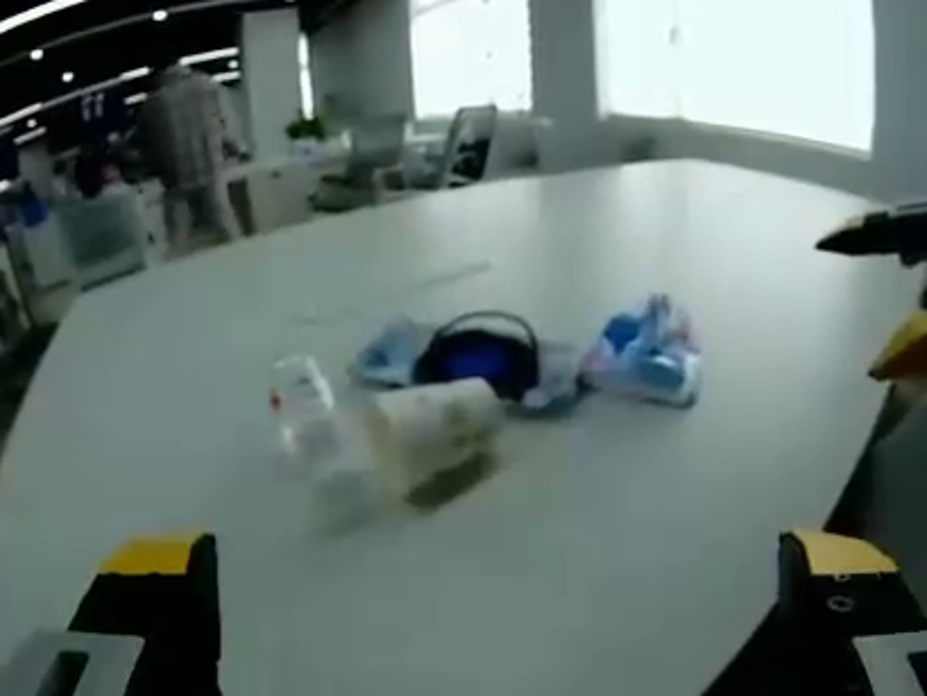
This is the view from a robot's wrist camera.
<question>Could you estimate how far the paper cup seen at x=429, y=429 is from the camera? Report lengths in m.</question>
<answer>~0.301 m</answer>
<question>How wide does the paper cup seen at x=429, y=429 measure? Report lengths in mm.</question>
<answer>~58 mm</answer>
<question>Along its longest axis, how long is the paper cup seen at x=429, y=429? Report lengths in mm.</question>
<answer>~88 mm</answer>
